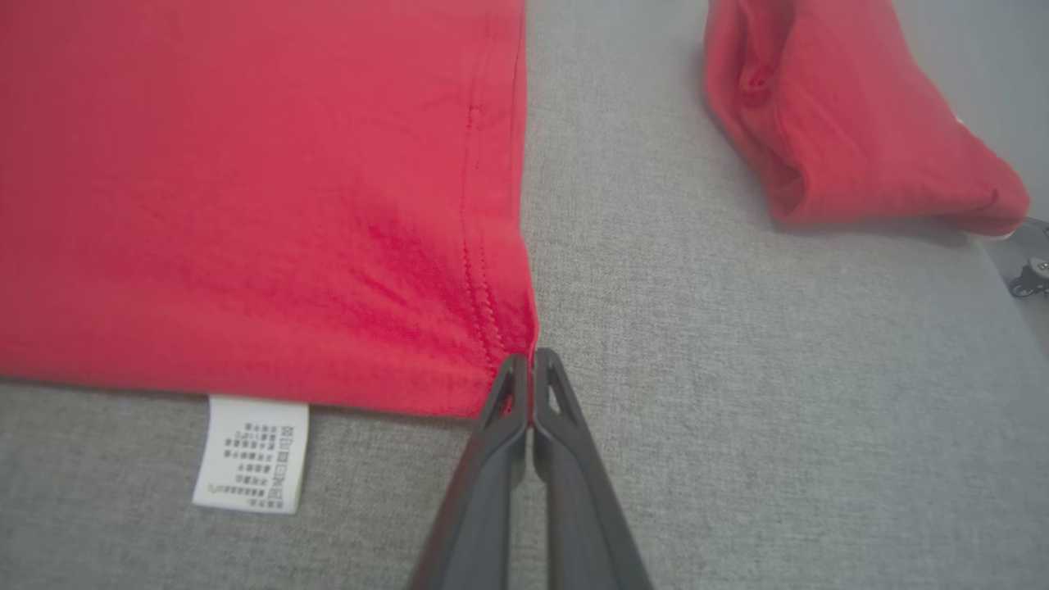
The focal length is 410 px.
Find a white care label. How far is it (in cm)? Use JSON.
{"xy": [249, 480], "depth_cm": 10.0}
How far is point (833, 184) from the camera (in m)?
0.141
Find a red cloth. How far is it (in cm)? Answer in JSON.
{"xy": [264, 247], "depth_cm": 12.4}
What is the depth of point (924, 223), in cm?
17.9
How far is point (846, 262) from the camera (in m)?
0.158
